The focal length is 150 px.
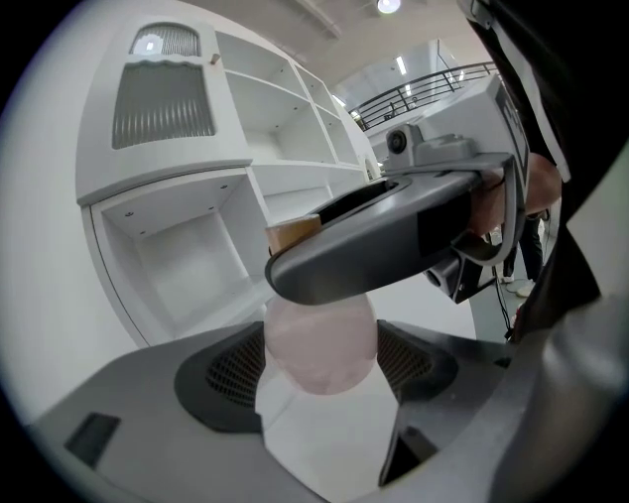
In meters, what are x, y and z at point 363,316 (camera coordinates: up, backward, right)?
(-0.027, -0.058, 0.020)

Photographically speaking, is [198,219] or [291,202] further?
[291,202]

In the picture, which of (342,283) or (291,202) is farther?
(291,202)

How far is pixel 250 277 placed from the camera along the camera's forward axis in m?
0.445

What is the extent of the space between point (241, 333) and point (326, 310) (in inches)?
1.36

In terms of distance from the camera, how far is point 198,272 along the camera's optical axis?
0.372m

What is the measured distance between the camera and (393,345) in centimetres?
5.0

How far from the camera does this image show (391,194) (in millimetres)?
67

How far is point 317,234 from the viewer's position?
0.224ft

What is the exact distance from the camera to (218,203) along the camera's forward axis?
361 millimetres

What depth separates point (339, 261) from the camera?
0.060 m

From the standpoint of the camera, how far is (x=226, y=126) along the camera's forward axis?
22.0cm

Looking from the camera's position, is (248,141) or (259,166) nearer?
(259,166)

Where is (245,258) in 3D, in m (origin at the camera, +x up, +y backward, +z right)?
(-0.021, -0.433, -0.209)

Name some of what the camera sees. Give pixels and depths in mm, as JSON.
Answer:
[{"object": "bottle", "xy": [320, 339], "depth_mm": 53}]

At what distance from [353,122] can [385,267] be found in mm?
2631

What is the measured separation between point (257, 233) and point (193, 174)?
17.7 centimetres

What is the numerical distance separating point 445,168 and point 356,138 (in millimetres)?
2211
